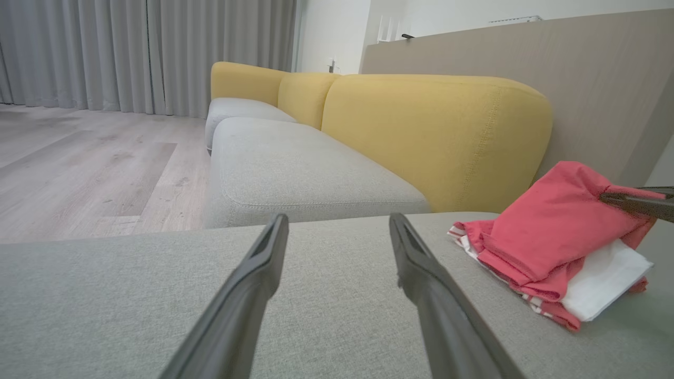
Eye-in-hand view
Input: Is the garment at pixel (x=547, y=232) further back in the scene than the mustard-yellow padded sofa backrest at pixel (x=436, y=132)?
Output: no
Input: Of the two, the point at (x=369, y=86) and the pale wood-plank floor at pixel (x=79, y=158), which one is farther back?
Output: the pale wood-plank floor at pixel (x=79, y=158)
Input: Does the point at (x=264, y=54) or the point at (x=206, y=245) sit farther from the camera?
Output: the point at (x=264, y=54)
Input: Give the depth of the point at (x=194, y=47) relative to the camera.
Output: ~281 centimetres
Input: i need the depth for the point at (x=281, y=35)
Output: ~312 centimetres
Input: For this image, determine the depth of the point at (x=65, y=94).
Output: ~250 centimetres
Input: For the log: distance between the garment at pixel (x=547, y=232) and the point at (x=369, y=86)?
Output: ~100 centimetres
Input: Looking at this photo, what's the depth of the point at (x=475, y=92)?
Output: ~67 centimetres
